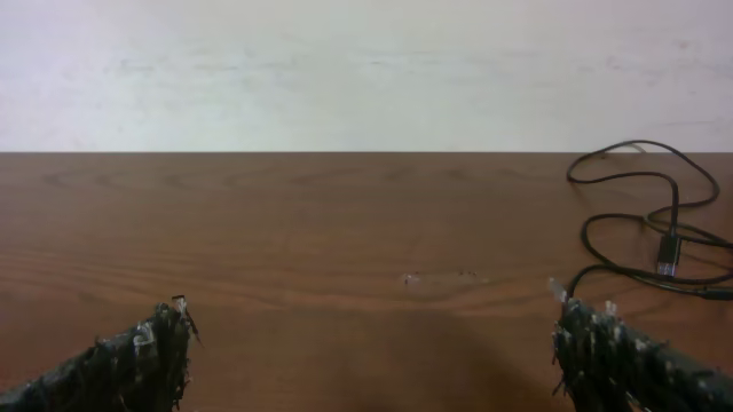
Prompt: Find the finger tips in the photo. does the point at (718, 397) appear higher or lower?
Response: Lower.

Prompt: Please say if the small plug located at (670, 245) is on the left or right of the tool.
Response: Right.

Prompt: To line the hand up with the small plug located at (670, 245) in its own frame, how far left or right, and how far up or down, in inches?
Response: Right by 12.6 inches; down by 5.0 inches.

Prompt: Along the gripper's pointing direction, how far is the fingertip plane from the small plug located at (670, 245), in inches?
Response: 10.3 inches.

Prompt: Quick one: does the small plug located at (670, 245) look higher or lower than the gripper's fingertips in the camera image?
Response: Higher.

